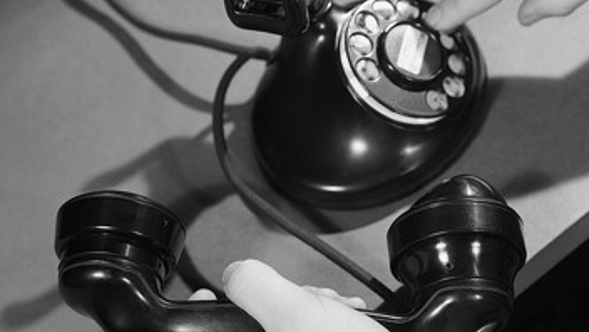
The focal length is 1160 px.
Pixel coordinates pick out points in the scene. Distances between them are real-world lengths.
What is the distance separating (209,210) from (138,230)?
0.11m

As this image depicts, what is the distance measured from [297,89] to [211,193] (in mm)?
93

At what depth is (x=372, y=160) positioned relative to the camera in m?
0.70

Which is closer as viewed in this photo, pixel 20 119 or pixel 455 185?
pixel 455 185

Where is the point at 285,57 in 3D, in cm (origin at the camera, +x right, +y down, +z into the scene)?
(-1, -7, 73)

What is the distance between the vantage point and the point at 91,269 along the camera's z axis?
24.9 inches

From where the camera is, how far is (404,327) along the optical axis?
63cm

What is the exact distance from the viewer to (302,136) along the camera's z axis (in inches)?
28.2

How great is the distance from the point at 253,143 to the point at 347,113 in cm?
9

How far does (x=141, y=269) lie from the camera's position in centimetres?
64

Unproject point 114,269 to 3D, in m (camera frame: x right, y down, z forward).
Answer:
(-0.10, 0.06, 0.63)

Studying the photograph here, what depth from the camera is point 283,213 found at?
734mm

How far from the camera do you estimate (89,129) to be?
80cm

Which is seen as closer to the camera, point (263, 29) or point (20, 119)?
point (263, 29)

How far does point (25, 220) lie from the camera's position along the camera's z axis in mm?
766

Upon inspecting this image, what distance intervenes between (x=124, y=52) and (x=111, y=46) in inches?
0.5

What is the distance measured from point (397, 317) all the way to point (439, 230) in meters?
0.05

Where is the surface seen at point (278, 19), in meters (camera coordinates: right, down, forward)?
(-0.01, -0.08, 0.66)

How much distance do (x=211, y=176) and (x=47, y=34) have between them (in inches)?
7.7

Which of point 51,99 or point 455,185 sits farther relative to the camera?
point 51,99

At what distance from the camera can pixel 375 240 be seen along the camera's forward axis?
72 cm
